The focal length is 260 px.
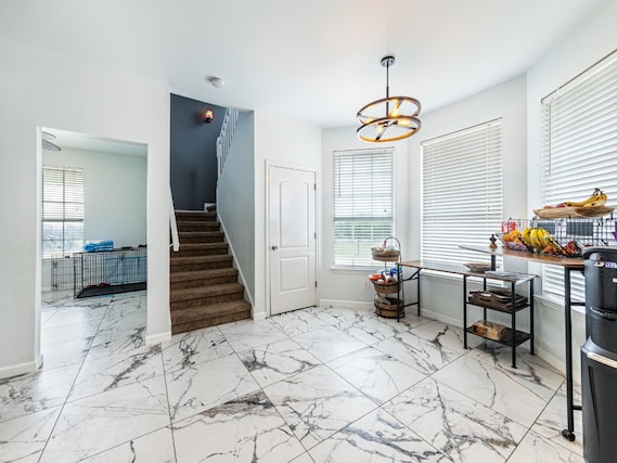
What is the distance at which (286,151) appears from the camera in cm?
386

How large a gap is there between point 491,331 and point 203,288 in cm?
347

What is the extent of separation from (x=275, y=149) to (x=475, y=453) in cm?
359

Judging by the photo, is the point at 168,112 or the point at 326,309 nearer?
the point at 168,112

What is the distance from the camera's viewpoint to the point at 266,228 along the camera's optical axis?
12.1 ft

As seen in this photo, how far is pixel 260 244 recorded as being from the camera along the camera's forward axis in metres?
3.66

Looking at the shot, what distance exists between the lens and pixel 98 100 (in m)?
2.50

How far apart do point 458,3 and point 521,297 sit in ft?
8.56

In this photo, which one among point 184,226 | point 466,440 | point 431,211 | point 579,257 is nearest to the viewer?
point 466,440

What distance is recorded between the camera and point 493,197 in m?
3.11

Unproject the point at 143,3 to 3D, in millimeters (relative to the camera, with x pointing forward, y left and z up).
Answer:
(1788, 1162, 1598)

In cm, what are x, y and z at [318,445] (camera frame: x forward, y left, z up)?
(153, -5, -124)

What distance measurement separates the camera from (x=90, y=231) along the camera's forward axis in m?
5.11

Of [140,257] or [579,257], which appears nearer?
[579,257]

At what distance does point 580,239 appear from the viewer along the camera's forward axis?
219 centimetres

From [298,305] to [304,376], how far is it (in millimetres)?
1754

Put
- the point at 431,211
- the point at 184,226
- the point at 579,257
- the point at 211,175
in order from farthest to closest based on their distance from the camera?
1. the point at 211,175
2. the point at 184,226
3. the point at 431,211
4. the point at 579,257

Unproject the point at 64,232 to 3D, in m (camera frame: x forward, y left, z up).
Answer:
(4.89, 4.76, -0.02)

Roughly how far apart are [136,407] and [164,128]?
2641mm

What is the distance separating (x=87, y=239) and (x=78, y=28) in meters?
4.44

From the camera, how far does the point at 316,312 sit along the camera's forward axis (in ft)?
12.7

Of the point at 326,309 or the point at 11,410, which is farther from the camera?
the point at 326,309

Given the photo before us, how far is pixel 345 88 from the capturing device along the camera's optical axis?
3011mm
